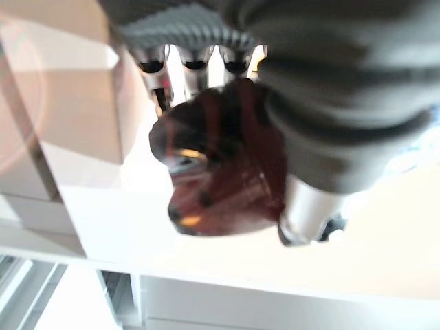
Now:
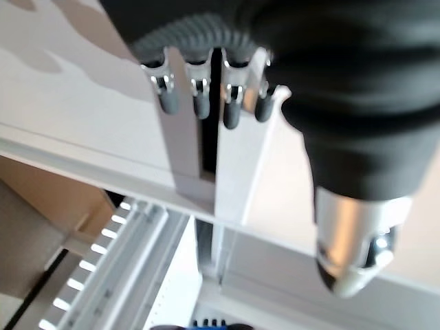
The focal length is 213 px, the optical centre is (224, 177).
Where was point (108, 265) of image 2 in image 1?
out of view
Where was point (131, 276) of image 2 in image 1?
out of view
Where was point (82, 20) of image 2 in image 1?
out of view
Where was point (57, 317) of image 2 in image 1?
out of view
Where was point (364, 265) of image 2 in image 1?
on the gripper
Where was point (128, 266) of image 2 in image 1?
out of view
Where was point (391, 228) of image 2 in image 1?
on the gripper
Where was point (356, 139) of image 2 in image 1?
on the gripper
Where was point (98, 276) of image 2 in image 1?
out of view
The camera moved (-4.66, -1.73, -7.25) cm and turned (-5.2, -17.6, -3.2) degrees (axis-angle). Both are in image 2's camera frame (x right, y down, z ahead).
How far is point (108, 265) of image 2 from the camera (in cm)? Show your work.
Same point in image 1: out of view, so can't triangulate
Depth ≈ 34.1 cm
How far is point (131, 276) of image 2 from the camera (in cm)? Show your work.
Same point in image 1: out of view, so can't triangulate
Depth ≈ 33.1 cm
